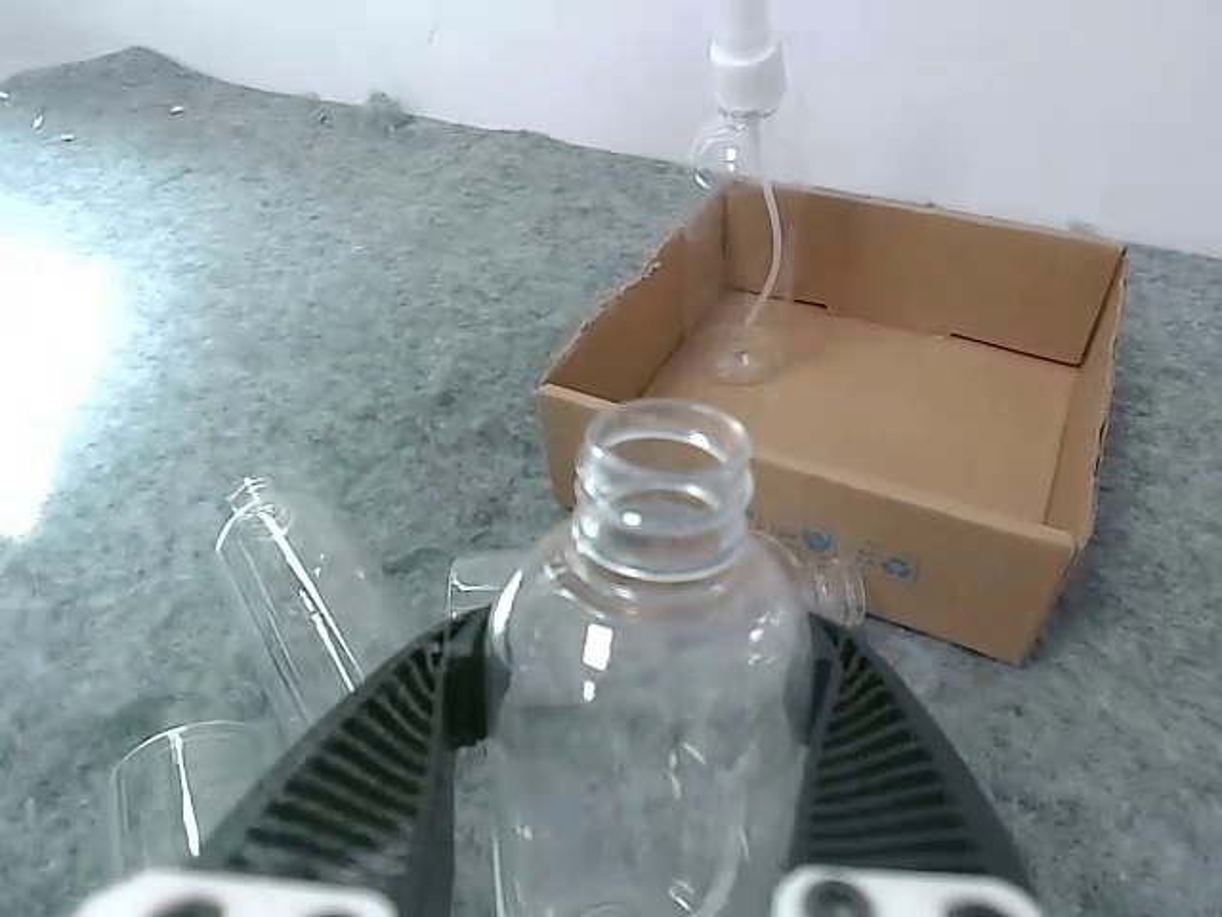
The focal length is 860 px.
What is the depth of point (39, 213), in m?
0.487
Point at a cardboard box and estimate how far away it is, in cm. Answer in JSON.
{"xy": [927, 434], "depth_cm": 32.6}
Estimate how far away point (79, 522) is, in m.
0.314
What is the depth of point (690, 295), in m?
0.352
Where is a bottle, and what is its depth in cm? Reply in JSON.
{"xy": [652, 644], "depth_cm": 11.0}
